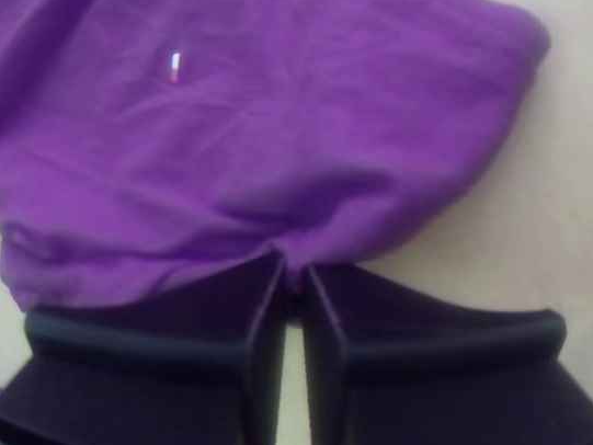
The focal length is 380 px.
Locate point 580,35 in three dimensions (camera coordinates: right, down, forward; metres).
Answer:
(0.099, -0.059, 0.090)

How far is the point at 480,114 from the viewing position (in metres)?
0.097

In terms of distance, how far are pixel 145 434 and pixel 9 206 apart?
18.7 centimetres

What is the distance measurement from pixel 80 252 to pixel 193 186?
0.067m

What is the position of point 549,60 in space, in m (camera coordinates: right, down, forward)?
(0.086, -0.051, 0.097)

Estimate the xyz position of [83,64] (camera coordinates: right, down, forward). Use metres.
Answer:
(-0.103, -0.072, 0.148)

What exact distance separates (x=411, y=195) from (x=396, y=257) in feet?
0.120

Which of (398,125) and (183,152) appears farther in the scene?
(183,152)

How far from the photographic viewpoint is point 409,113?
10.2 centimetres

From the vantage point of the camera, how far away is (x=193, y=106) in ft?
0.434

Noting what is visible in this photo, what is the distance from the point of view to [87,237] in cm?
14.5

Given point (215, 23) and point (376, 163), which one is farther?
point (215, 23)

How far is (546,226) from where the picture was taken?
0.110 meters

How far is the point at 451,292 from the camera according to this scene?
12.6cm

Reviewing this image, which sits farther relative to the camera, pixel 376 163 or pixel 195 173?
pixel 195 173

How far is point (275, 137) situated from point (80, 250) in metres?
0.103

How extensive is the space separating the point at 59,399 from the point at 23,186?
173 millimetres

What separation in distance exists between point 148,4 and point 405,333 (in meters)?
0.157

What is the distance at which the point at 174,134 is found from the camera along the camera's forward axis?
0.135 metres

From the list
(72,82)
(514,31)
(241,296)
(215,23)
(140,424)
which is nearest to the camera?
(140,424)

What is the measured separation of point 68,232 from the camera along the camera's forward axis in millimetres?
147

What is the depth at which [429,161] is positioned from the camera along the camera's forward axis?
3.91 inches

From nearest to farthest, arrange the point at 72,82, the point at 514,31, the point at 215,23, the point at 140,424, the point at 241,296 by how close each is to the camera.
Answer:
the point at 140,424 < the point at 241,296 < the point at 514,31 < the point at 215,23 < the point at 72,82
